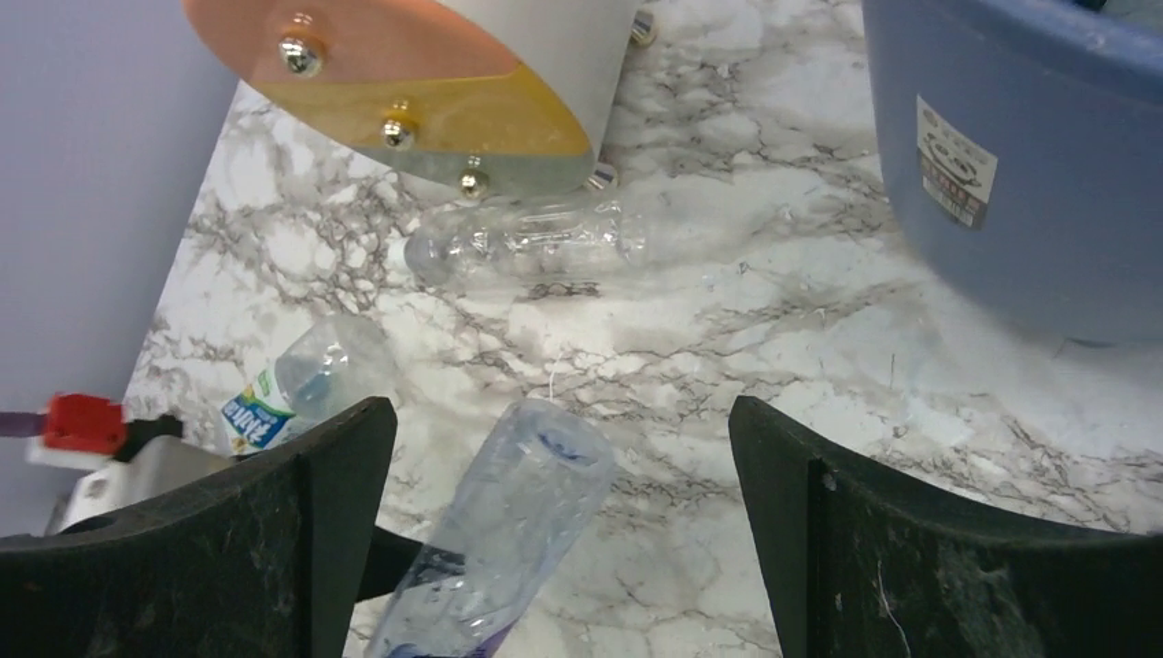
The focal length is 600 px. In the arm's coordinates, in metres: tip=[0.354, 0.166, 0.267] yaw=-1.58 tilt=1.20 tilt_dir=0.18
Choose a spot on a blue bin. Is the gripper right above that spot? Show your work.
Blue bin: at (1019, 81)
Going straight down, the gripper lands at: (750, 461)
Gap right in the image ≈ 0.106 m
Gap up in the image ≈ 0.057 m
Image right, in the arm's axes = (cos(yaw), sin(yaw)) = (cos(-1.58), sin(-1.58)) = (-0.009, -1.000)
Image up, in the arm's axes = (-sin(yaw), cos(yaw)) = (1.000, -0.009)
Move = gap right × image right + gap up × image up = 0.106 × (-0.009, -1.000) + 0.057 × (1.000, -0.009) = (0.056, -0.107) m
Goal = tip + move = (0.354, 0.166) + (0.056, -0.107) = (0.410, 0.059) m
Distance to move = √(0.056² + (-0.107)²) = 0.121 m
Lined up (within 0.02 m)? 0.121 ≥ 0.02, so no
